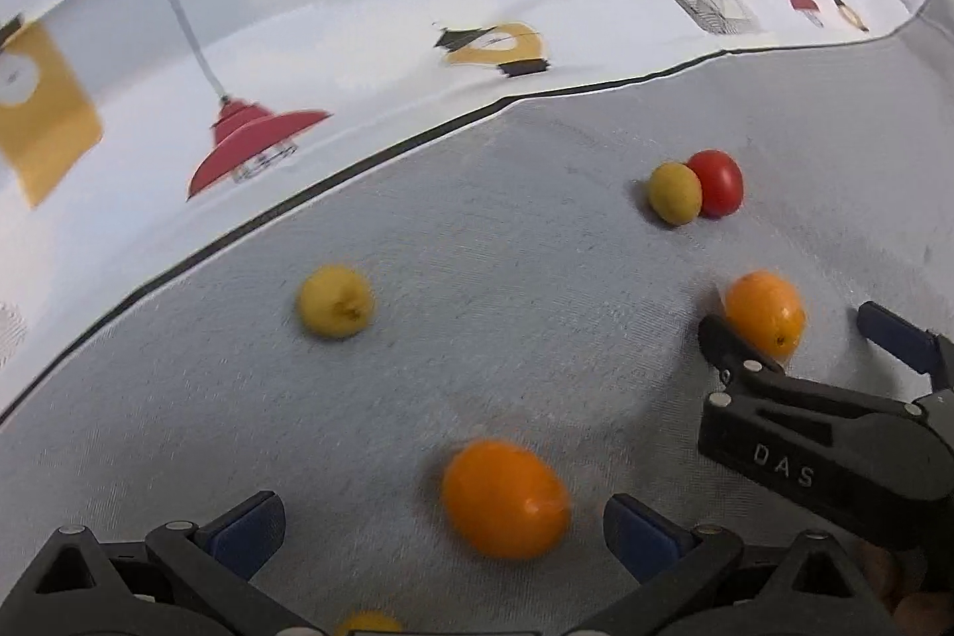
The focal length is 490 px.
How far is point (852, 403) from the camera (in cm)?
11.6
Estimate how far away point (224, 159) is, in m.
0.207
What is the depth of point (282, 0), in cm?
20.9
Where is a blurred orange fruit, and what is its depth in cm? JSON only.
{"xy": [507, 499], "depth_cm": 13.4}
